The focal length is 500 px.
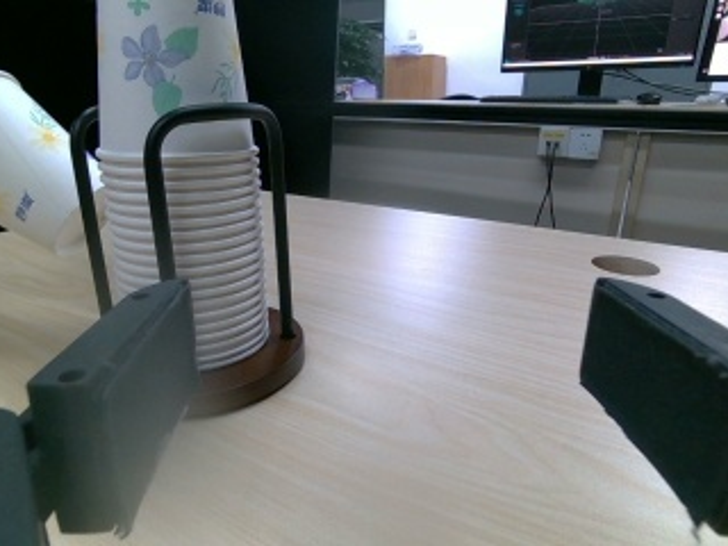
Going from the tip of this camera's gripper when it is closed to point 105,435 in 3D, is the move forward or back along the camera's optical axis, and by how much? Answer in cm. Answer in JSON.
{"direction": "back", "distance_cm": 5.0}

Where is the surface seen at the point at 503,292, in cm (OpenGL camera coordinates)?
(9.8, -1.4, -35.2)

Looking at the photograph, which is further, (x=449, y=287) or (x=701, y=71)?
(x=701, y=71)

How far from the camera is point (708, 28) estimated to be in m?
1.47

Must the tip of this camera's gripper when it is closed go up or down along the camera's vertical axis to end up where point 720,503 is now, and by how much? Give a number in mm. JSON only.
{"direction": "down", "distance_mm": 25}

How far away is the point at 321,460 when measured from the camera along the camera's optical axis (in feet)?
0.62

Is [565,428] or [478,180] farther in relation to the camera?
[478,180]

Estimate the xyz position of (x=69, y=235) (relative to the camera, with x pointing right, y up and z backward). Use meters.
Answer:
(-0.158, 0.020, -0.258)

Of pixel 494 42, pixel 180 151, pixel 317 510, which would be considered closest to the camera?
pixel 317 510

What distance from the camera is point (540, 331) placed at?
0.968ft

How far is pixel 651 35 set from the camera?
5.114 ft

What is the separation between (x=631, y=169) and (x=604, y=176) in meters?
0.07

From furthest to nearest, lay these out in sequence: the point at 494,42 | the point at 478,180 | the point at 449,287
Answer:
the point at 494,42
the point at 478,180
the point at 449,287

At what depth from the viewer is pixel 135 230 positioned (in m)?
0.20

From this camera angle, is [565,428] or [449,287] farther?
[449,287]

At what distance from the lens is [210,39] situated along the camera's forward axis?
196mm

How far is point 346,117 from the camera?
1728mm

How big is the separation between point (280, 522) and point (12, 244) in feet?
1.42

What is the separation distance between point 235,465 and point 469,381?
11.7cm

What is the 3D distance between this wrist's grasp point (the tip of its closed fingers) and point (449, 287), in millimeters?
251

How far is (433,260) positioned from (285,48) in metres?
1.22

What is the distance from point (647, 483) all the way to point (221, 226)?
193mm

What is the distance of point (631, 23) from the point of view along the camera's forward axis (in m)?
1.58

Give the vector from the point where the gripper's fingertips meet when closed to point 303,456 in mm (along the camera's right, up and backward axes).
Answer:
(-28, -65, -80)

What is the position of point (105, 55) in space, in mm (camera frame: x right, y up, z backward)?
(-104, 88, -194)

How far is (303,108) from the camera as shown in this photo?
1.47 m

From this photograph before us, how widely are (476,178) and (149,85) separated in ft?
4.95
